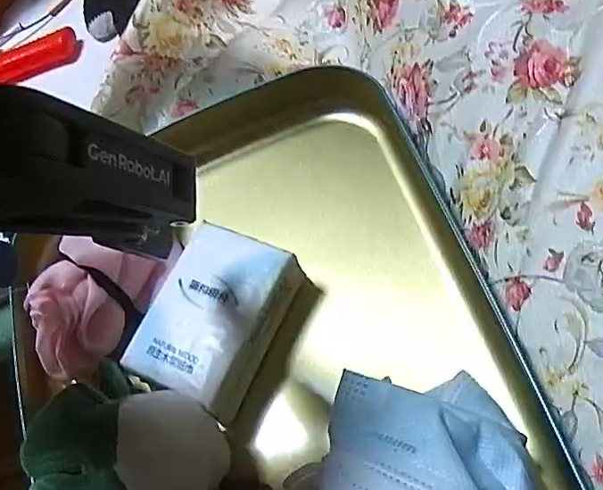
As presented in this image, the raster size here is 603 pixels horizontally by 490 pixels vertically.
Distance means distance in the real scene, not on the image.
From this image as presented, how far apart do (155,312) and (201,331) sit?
0.02 metres

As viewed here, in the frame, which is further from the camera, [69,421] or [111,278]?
[111,278]

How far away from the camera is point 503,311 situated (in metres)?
0.23

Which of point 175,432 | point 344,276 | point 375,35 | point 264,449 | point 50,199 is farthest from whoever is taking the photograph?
point 375,35

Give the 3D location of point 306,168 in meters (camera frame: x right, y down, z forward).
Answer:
(0.002, -0.037, 0.321)

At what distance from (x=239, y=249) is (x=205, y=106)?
4.22 inches

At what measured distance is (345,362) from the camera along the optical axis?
266mm

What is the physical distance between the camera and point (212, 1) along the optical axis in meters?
0.35

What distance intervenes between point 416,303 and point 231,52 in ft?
0.55

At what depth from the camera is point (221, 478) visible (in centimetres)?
23.7

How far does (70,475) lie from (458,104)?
0.21m

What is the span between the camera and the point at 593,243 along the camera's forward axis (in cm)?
20.5

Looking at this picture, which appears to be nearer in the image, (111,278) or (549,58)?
(549,58)

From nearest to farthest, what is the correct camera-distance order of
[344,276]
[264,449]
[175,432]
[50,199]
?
[50,199], [175,432], [264,449], [344,276]

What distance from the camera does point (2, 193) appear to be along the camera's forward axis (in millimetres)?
125

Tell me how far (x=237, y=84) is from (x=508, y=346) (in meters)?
0.20

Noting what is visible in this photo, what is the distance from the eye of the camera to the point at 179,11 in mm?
331

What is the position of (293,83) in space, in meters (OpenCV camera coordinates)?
(-0.007, -0.078, 0.320)

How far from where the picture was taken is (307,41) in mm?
363

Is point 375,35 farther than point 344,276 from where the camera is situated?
Yes

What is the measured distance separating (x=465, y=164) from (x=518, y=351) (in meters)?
0.08

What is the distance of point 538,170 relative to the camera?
228 mm

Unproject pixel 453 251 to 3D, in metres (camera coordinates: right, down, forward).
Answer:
(0.062, 0.002, 0.269)
